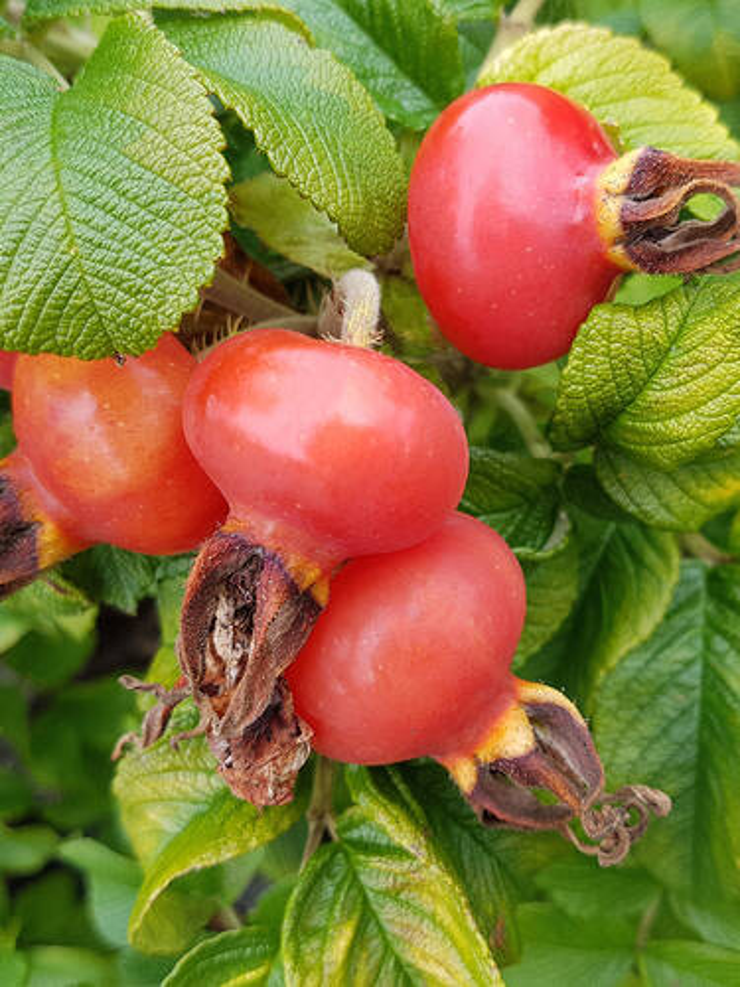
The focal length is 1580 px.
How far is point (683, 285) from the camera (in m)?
0.145
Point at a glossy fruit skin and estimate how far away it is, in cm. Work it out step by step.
Position in the image: (510, 224)
Edge pixels: (510, 368), (512, 83)
Size in the image = √((512 − 510)² + (368 − 83)²) = 285 px
Actual size ≈ 2.5 cm
Depth = focal length × actual size / size in the image = 1580 × 2.5 / 285 = 13.9 cm
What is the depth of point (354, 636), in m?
0.129
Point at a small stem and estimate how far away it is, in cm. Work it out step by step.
Position in the image: (320, 808)
Edge pixels: (302, 869), (328, 759)
Size in the image = √((328 − 302)² + (869 − 759)²) = 113 px
Actual size ≈ 1.2 cm
Depth = focal length × actual size / size in the image = 1580 × 1.2 / 113 = 16.8 cm
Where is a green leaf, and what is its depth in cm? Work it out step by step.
Position in the image: (302, 119)
Edge pixels: (184, 16), (401, 227)
Size in the image = √((401 − 184)² + (227 − 16)²) = 303 px
Actual size ≈ 2.8 cm
Depth = focal length × actual size / size in the image = 1580 × 2.8 / 303 = 14.6 cm
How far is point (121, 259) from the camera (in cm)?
12.8
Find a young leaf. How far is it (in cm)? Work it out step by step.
Position in the image: (184, 818)
Edge pixels: (147, 942), (196, 717)
Size in the image = √((196 − 147)² + (942 − 717)²) = 230 px
Actual size ≈ 2.4 cm
Depth = focal length × actual size / size in the image = 1580 × 2.4 / 230 = 16.5 cm
